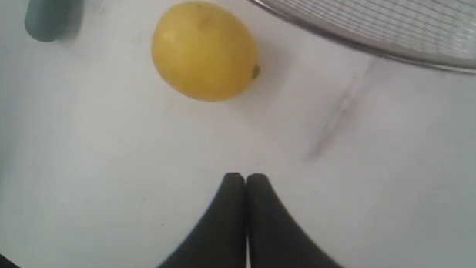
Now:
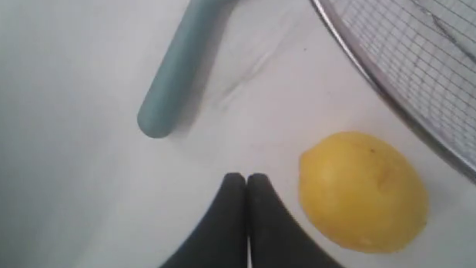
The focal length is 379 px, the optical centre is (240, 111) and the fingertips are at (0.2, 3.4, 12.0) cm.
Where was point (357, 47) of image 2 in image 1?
out of view
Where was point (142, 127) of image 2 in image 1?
[30, 32]
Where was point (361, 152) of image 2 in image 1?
[191, 10]
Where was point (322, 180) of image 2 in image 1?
[165, 39]
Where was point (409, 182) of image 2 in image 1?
[231, 28]
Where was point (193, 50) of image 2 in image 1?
out of view
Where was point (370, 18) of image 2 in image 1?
out of view
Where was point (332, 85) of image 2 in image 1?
out of view
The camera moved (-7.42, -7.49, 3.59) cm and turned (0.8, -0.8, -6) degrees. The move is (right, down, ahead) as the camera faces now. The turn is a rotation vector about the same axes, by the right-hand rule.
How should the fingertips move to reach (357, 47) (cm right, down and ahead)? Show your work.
In image 1: out of view, so can't triangulate
Depth ≈ 15.8 cm
Right of the camera = (x − centre x) × depth ÷ focal length = (357 − 240) × 15.8 ÷ 379 = 4.9 cm
Down from the camera = (y − centre y) × depth ÷ focal length = (47 − 111) × 15.8 ÷ 379 = -2.7 cm
Offset = (right, down, depth) − fingertips = (4.9, -2.7, 15.8) − (0.2, 3.4, 12.0) = (4.7, -6.1, 3.8) cm
Would closing now pinch that exact spot? no
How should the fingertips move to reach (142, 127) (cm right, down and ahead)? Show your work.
In image 1: (30, 32)
Lens distortion: small
Corrected for the turn = (30, 32) rotated by (-0.8, 0.8, 6) degrees = (47, 17)
Disparity in y = 17 − 127 = -110 px
Pixels from centre = 17 − 111 = -94 px
Depth = (focal length × move down − pixels from centre × move ahead) ÷ disparity = (379 × (-7.49) − (-94) × 3.59) ÷ (-110) = (-2838.71 − (-337.46)) ÷ (-110) = -2501.25 ÷ (-110) = 22.7 cm
Right of the camera = (x − centre x) × depth ÷ focal length = (142 − 240) × 22.7 ÷ 379 = -5.9 cm
Down from the camera = (y − centre y) × depth ÷ focal length = (127 − 111) × 22.7 ÷ 379 = 1.0 cm
Offset = (right, down, depth) − fingertips = (-5.9, 1.0, 22.7) − (0.2, 3.4, 12.0) = (-6.1, -2.4, 10.7) cm
Would closing now pinch that exact spot? no
